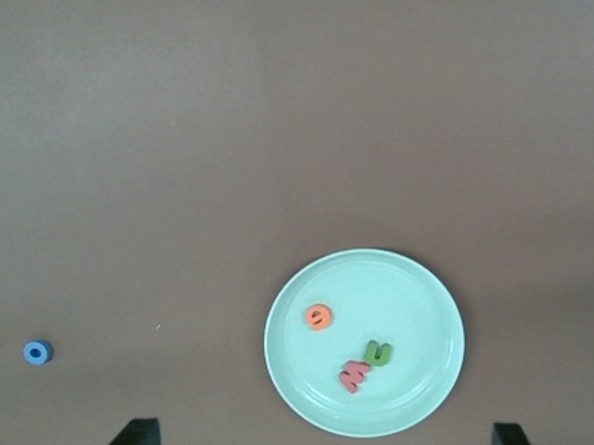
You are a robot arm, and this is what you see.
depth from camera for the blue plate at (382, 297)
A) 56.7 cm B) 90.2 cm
A
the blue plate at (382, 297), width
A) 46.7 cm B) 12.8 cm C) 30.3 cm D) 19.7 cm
D
